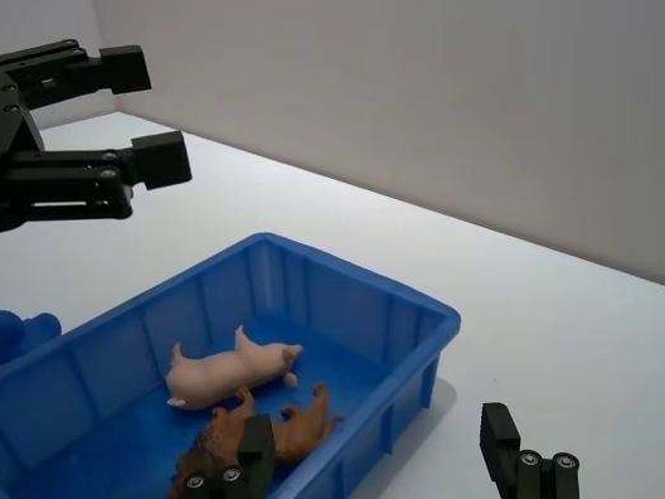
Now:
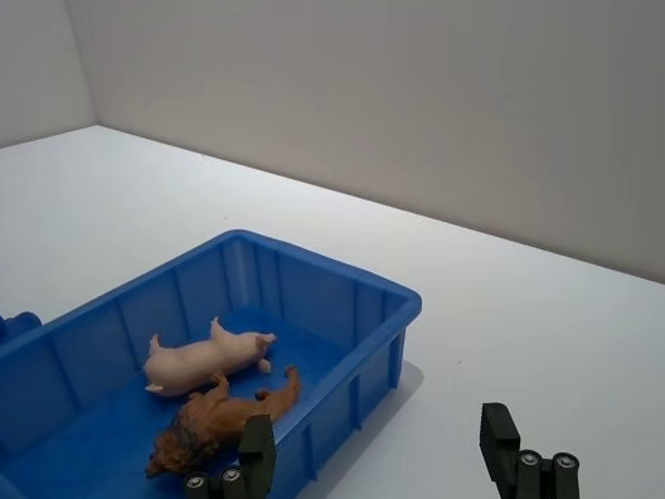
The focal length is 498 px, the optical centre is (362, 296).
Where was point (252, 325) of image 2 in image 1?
[278, 335]
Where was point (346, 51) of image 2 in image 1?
[380, 43]
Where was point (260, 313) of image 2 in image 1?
[285, 319]
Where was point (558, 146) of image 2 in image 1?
[603, 151]
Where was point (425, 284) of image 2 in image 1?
[456, 292]
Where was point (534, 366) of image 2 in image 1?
[574, 387]
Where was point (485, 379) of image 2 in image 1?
[522, 401]
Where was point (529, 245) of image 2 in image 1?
[565, 252]
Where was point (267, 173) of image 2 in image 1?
[292, 167]
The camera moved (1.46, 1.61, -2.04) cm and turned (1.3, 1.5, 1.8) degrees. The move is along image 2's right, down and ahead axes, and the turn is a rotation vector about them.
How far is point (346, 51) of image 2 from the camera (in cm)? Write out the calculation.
Same point in image 1: (380, 43)
Lens distortion: small
Without the rotation = (380, 43) rotated by (-1.3, -1.5, -1.8) degrees = (359, 57)
Shift in x = 359 - 346 = 13 px
Pixels from centre = 359 - 362 = -3 px
Depth = (focal length × move right - pixels from centre × move ahead) / shift = (498 × 1.46 - (-3) × (-2.04)) / 13 = (727.08 - 6.12) / 13 = 720.96 / 13 = 55.5 cm
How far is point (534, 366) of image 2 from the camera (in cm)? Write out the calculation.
Same point in image 1: (574, 387)
Lens distortion: small
Without the rotation = (574, 387) rotated by (-1.3, -1.5, -1.8) degrees = (563, 391)
Shift in x = 563 - 534 = 29 px
Pixels from centre = 563 - 362 = 201 px
Depth = (focal length × move right - pixels from centre × move ahead) / shift = (498 × 1.46 - 201 × (-2.04)) / 29 = (727.08 - (-410.04)) / 29 = 1137.12 / 29 = 39.2 cm
